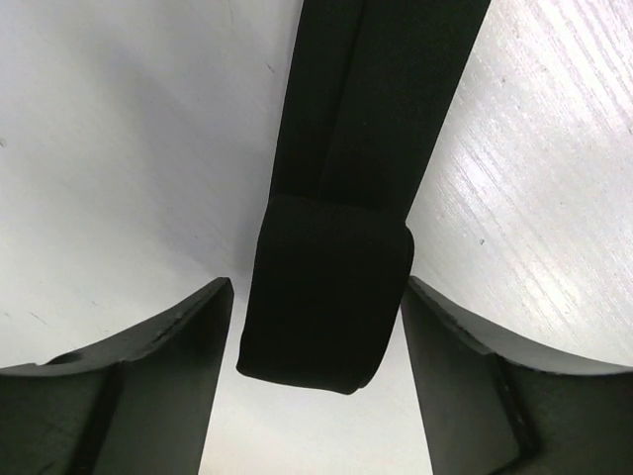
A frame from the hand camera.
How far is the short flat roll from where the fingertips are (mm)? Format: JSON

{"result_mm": 40}

